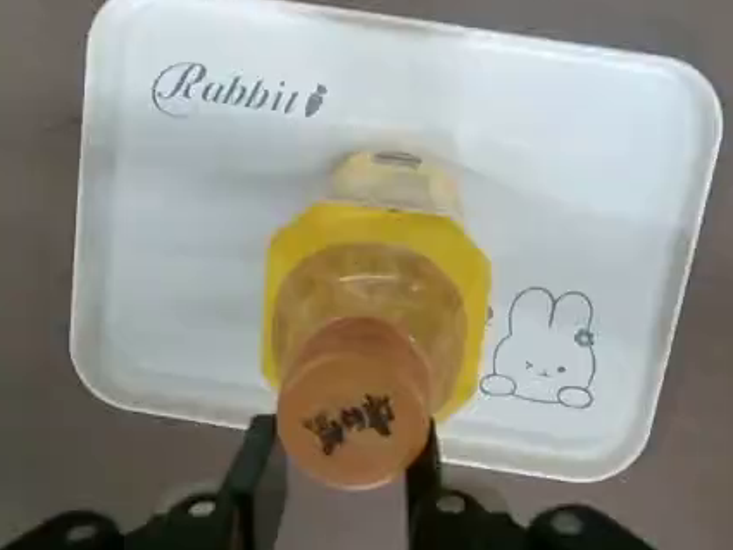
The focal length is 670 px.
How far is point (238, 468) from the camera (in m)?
0.124
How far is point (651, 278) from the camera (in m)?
0.337
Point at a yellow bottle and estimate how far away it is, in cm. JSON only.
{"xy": [375, 275], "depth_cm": 16.0}
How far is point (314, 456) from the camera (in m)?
0.130
